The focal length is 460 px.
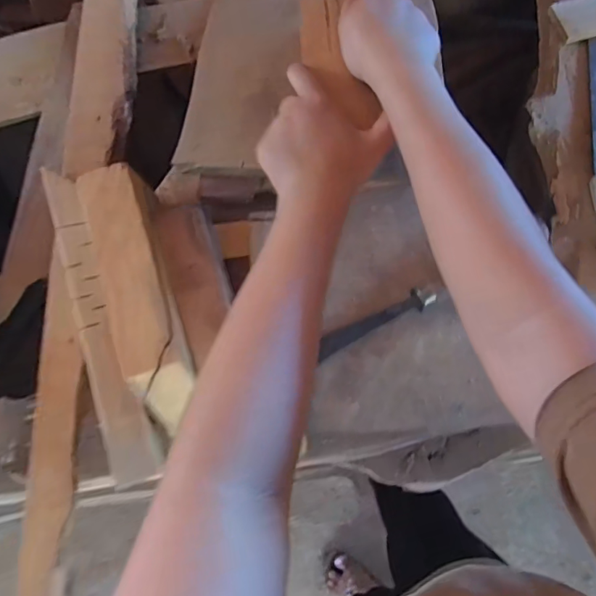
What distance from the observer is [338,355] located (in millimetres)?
454

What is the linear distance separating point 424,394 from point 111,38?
1.663 feet

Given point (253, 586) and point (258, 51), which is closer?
point (253, 586)

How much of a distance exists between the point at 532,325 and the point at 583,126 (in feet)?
1.199

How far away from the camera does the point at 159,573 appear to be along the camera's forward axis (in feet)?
0.775

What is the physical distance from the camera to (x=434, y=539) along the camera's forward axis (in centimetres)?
82.1

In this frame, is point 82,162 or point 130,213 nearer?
point 130,213

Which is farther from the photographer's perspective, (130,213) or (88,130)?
(88,130)

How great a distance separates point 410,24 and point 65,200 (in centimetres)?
34.5

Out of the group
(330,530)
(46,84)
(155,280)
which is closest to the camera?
(155,280)

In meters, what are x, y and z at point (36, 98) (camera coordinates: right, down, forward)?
(-0.290, -0.228, 0.561)

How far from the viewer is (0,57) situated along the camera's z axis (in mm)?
558

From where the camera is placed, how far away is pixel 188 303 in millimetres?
439

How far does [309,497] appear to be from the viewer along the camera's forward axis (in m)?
1.217

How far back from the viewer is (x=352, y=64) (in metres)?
0.360

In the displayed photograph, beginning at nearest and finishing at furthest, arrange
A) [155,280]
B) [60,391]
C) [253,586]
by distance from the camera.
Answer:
[253,586] < [155,280] < [60,391]

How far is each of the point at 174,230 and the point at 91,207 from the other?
0.221 feet

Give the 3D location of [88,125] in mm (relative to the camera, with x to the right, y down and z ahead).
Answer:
(-213, -183, 511)

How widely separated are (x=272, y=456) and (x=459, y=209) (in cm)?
18.3

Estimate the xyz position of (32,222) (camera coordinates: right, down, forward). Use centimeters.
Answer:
(-26.8, -8.2, 52.3)

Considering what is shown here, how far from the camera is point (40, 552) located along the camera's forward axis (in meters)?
0.444

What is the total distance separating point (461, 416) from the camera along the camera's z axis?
17.05 inches

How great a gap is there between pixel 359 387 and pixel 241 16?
1.252ft
